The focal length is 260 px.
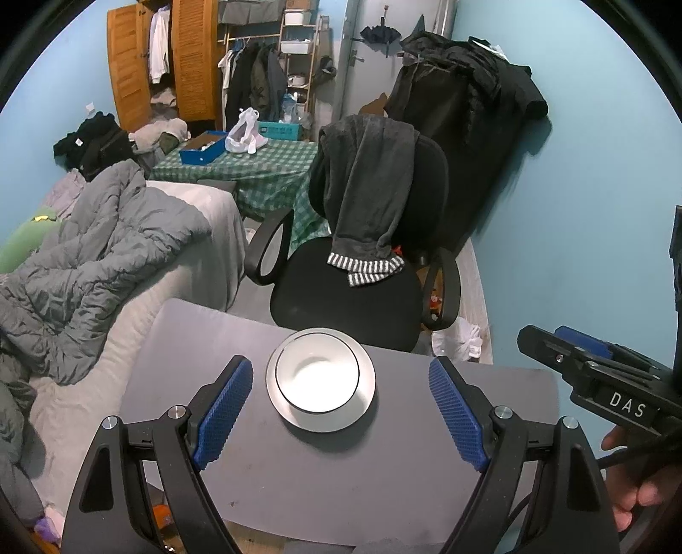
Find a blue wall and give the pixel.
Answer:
(597, 191)

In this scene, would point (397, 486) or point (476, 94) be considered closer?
point (397, 486)

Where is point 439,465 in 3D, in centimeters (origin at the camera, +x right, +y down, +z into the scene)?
(17.3, 31.4, 36.0)

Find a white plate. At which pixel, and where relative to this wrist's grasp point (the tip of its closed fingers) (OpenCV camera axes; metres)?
[341,419], offset (0.001, 0.161, 0.223)

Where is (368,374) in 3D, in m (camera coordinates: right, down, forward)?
(0.045, 0.140, 0.406)

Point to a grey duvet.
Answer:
(97, 264)

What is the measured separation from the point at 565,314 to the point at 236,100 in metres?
2.26

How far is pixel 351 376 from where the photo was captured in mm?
337

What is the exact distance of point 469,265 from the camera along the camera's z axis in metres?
1.11

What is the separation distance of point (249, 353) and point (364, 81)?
2.69 meters

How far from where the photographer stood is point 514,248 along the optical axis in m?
0.77

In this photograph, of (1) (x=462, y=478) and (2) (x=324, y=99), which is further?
(2) (x=324, y=99)

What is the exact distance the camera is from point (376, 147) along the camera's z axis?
68.3 centimetres

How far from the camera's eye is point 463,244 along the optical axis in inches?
46.34

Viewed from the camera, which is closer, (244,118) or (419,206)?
(419,206)

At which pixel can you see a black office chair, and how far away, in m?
[345, 309], 0.777 m

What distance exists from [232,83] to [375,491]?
2.30m

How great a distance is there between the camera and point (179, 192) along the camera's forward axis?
1015 mm

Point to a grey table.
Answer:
(383, 469)

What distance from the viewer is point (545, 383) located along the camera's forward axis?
45.9cm

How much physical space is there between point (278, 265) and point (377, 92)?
2.33 metres

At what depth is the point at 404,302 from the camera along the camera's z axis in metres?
0.81
